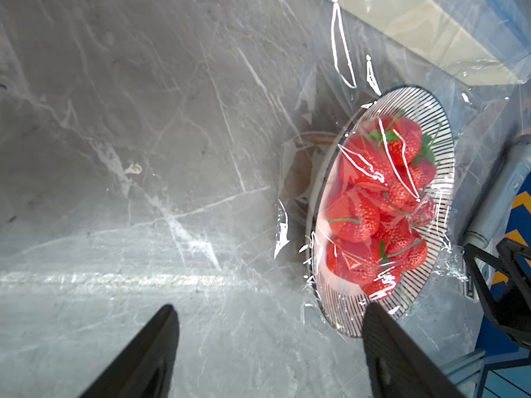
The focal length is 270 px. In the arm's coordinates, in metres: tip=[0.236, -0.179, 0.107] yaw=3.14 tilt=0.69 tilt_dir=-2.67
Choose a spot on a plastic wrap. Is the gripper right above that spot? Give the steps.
Plastic wrap: pixel (469, 118)
Going straight down, the gripper lands at: (185, 231)
Error right in the picture ≈ 0.395 m
Error up in the picture ≈ 0.059 m
Picture right, in the arm's axes = (cos(yaw), sin(yaw)) = (cos(3.14), sin(3.14)) = (-1.000, 0.002)
Picture up, in the arm's axes = (-sin(yaw), cos(yaw)) = (-0.002, -1.000)
Move = error right * picture right + error up * picture up = 0.395 * (-1.000, 0.002) + 0.059 * (-0.002, -1.000) = (-0.395, -0.058) m
New position = tip + move = (0.236, -0.179) + (-0.395, -0.058) = (-0.159, -0.237) m
Distance to move = sqrt((-0.395)^2 + (-0.058)^2) = 0.399 m
Lined up (within 0.02 m)? 0.399 >= 0.02, so no
